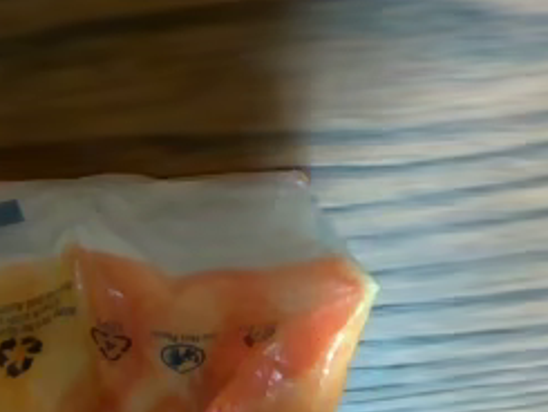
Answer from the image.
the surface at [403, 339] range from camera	4in.
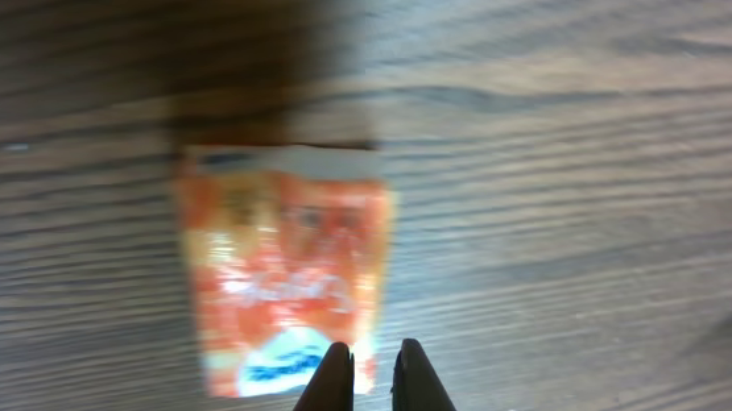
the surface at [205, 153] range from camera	5in.
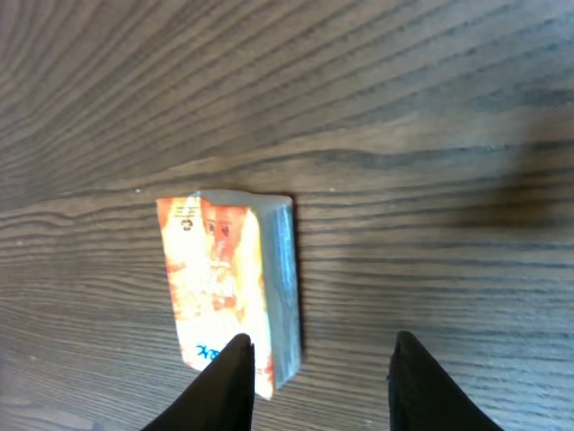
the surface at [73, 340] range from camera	11in.
